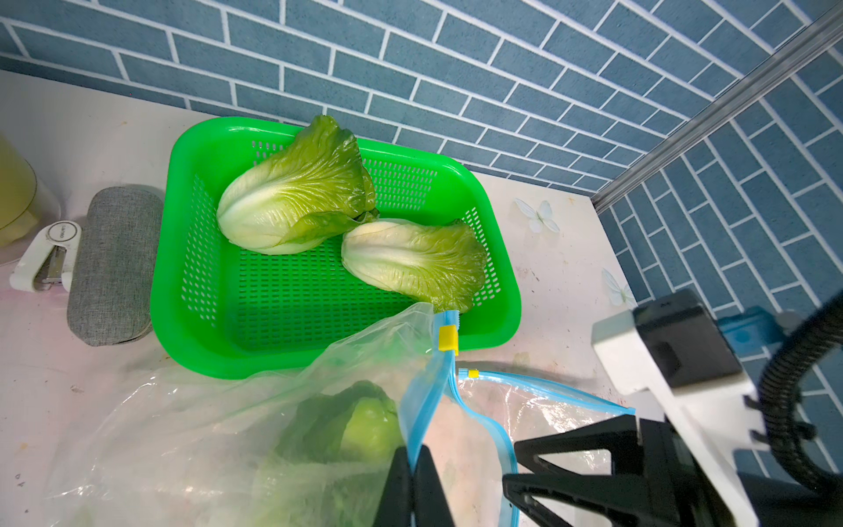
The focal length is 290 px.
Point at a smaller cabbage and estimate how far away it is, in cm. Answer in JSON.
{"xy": [414, 260], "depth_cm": 34.3}
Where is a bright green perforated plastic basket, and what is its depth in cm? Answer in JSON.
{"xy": [164, 273], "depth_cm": 24.0}
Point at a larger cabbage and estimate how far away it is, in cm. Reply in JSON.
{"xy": [296, 200], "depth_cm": 30.7}
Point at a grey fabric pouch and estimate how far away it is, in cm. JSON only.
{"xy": [114, 265], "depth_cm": 28.2}
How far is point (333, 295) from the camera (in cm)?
38.4
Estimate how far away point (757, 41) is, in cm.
45.8
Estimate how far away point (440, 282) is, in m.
0.35
